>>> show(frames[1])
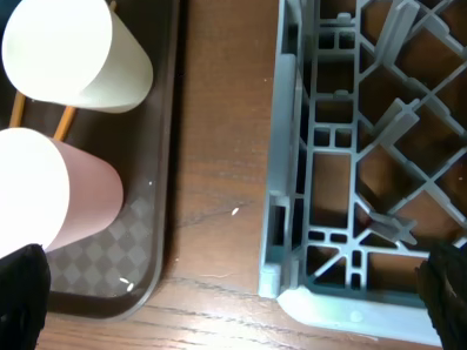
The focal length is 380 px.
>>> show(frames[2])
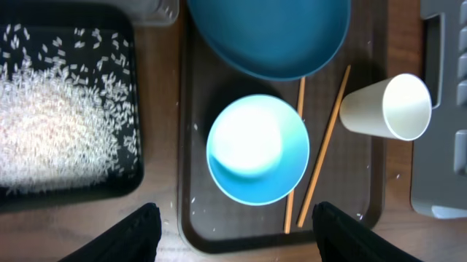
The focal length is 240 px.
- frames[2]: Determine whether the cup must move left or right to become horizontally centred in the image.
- Left
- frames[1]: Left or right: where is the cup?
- Left
